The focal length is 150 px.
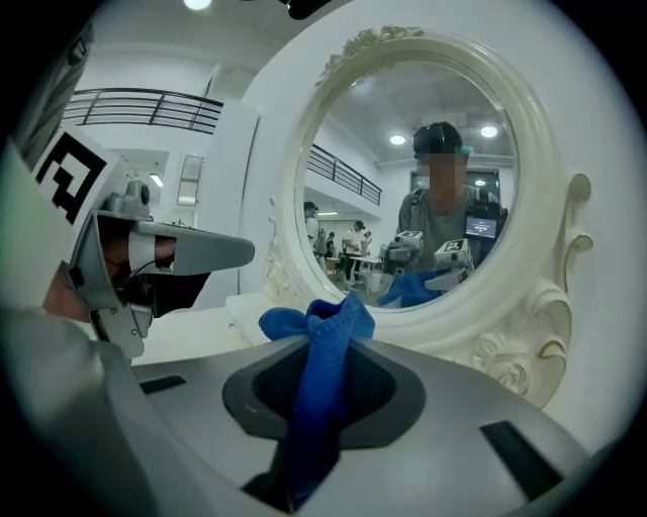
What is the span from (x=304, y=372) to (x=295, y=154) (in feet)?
1.790

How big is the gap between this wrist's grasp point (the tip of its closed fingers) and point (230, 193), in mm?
1031

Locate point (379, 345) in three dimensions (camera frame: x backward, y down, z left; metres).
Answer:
(-0.083, 0.053, -0.033)

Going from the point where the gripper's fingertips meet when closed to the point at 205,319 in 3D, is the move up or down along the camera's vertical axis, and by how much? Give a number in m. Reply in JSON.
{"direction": "down", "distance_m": 0.160}

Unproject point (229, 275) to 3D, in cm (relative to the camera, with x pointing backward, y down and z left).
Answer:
(-90.5, 10.9, 62.1)

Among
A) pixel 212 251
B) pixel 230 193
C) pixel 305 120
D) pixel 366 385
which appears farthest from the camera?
pixel 230 193

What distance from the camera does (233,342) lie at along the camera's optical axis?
352 mm

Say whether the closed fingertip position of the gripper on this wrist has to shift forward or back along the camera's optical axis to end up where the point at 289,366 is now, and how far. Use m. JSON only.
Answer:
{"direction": "back", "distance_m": 0.033}

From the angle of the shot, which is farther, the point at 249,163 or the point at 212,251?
the point at 249,163

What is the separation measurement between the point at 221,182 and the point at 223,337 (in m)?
0.879

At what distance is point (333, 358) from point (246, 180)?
1097mm

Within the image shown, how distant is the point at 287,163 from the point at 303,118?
158 mm

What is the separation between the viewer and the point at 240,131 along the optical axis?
2.484ft

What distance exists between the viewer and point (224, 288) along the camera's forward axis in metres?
0.894

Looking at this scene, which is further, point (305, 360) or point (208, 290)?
point (208, 290)

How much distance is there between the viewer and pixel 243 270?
89.9cm

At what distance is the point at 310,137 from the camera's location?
41.4cm

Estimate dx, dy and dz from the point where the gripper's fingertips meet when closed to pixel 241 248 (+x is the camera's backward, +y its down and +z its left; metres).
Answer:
(-0.018, -0.061, 0.067)

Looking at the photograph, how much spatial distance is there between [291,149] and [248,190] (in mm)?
545

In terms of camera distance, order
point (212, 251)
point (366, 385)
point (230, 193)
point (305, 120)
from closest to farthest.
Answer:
point (366, 385) < point (212, 251) < point (305, 120) < point (230, 193)

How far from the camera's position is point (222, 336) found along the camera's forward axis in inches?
14.50

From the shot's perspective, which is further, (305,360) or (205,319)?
(205,319)

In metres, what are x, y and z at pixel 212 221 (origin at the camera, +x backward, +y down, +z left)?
(-0.792, -0.223, 0.678)

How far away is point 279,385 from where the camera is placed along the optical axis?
6.6cm

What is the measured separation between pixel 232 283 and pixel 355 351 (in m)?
1.058

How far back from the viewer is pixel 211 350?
0.995 ft

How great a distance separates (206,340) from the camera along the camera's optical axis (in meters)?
0.334
